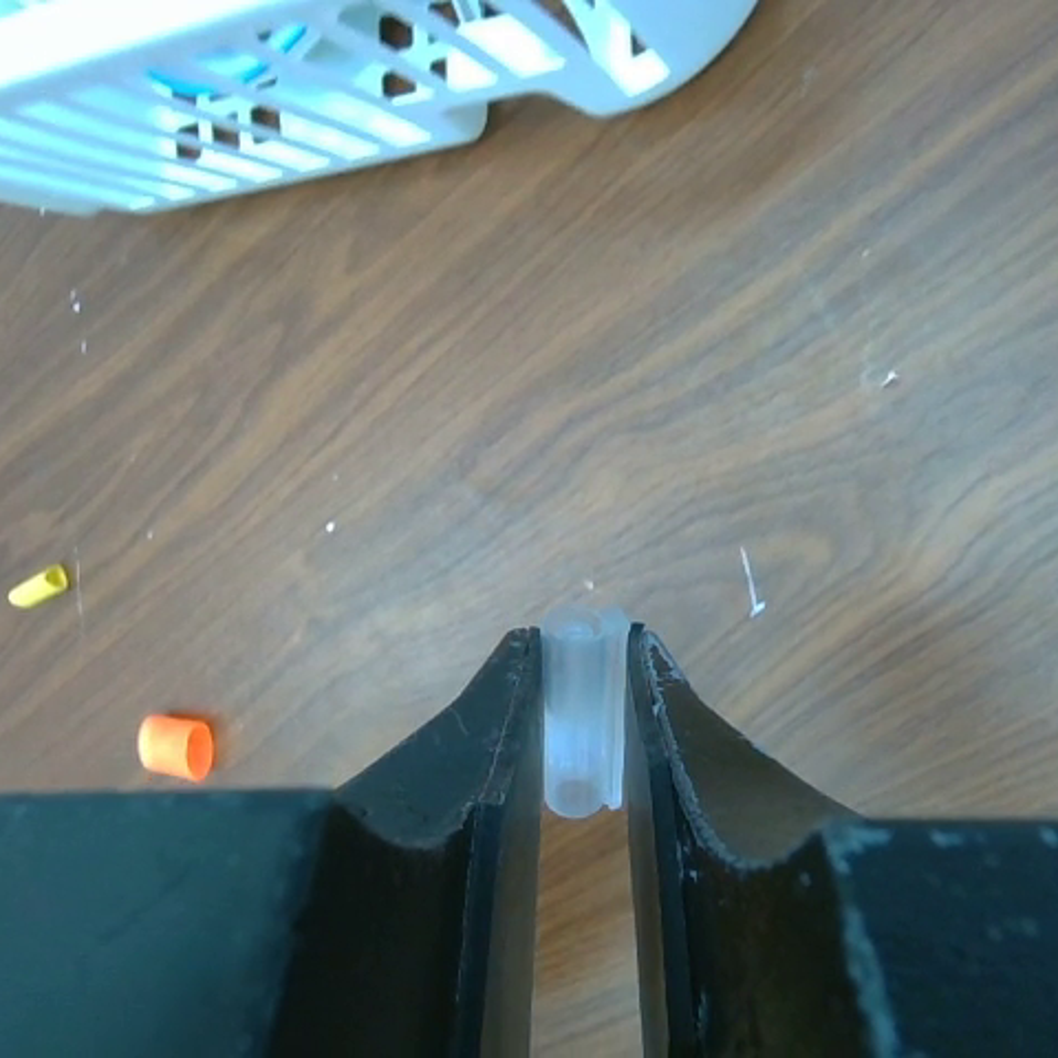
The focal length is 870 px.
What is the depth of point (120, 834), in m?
0.034
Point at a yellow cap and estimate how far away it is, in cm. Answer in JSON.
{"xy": [49, 583], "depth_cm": 42.6}
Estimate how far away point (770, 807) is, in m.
0.075
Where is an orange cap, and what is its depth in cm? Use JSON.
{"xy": [175, 743], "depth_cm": 39.4}
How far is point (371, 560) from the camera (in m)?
0.365
